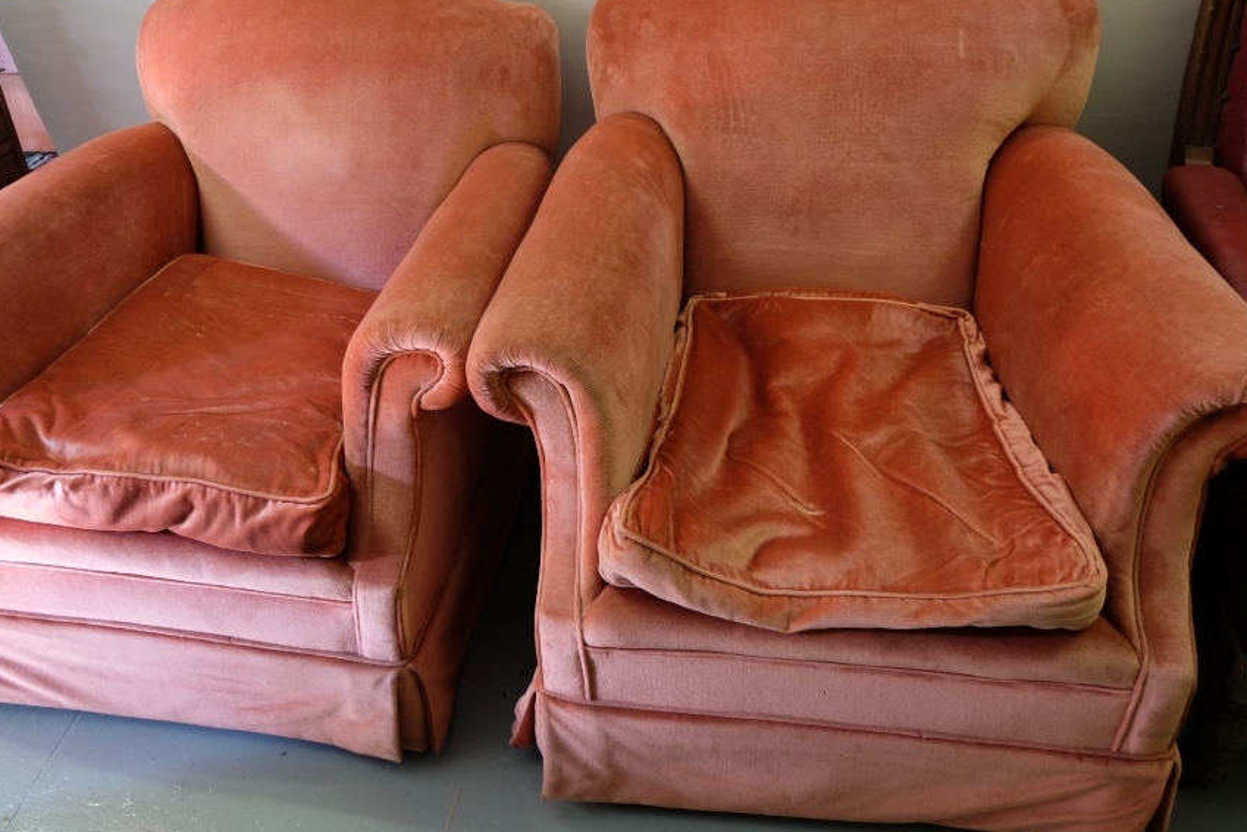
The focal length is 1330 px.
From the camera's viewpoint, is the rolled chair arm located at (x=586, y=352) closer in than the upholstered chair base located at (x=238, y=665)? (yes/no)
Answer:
Yes.
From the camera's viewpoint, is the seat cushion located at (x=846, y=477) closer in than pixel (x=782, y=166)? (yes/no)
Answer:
Yes.
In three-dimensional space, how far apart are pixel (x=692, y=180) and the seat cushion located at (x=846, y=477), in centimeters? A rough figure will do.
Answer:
Around 54 centimeters.
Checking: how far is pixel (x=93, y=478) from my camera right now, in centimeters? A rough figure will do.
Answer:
Around 157 centimeters.
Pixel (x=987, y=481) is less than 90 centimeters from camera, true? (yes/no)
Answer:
No.
